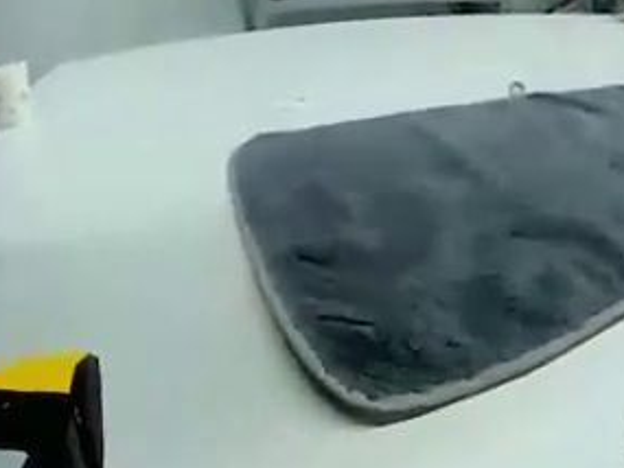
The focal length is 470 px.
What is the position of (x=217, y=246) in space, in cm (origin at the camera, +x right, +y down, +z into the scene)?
(-6.3, 0.9, 30.9)

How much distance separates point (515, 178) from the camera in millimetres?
340

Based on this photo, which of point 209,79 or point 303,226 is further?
point 209,79

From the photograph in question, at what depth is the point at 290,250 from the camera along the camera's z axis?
28.9 cm

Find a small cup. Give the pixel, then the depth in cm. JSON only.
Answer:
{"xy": [3, 97], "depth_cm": 54.4}

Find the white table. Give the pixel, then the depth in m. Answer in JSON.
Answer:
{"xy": [117, 202], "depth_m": 0.369}

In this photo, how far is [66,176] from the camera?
420 mm

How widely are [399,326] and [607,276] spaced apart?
0.131 m

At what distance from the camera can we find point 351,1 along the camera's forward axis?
213.7 cm

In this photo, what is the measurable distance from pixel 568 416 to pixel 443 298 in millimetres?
94

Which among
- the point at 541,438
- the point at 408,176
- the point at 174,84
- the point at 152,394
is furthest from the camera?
the point at 174,84

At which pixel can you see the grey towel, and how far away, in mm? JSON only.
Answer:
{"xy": [500, 213], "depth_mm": 301}

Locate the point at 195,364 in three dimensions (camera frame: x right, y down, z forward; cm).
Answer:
(-5.9, 6.7, 22.5)

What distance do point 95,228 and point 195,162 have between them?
125 mm

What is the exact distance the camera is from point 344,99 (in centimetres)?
54.9

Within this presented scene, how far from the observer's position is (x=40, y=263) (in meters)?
0.301

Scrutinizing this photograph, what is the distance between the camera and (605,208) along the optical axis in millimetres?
289

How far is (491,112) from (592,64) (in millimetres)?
393

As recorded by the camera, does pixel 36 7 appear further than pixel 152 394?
Yes

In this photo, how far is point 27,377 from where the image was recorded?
3.73 inches
